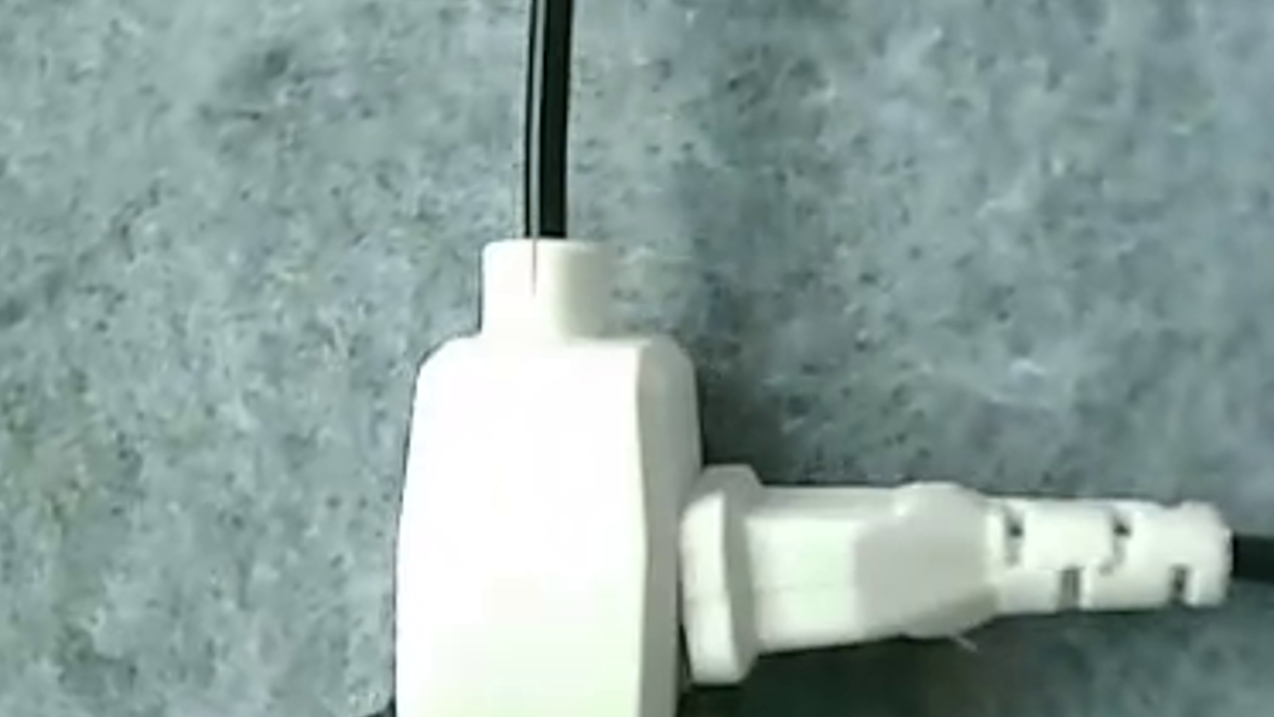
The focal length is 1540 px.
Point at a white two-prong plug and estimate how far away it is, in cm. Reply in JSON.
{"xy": [899, 568], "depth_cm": 10.9}
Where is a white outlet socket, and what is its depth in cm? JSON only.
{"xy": [544, 619], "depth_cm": 11.3}
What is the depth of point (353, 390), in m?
0.14
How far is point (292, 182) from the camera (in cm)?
14.4
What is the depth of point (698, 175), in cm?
12.9
